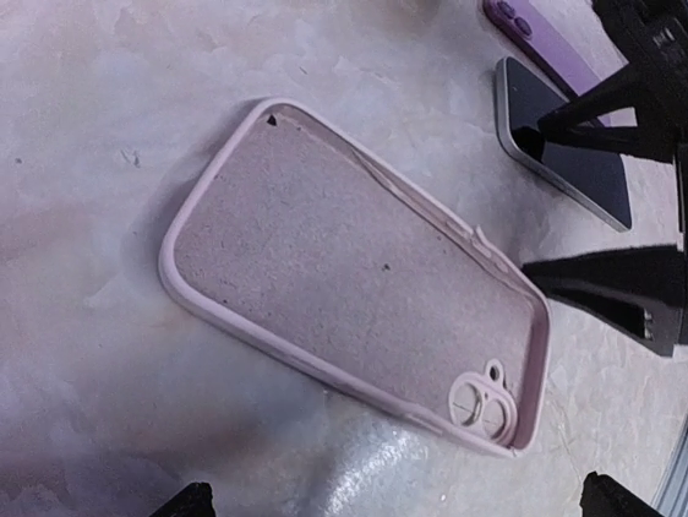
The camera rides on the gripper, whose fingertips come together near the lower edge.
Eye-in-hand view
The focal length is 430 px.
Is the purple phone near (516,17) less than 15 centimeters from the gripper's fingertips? Nope.
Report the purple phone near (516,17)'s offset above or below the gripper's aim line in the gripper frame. 15.1 centimeters up.
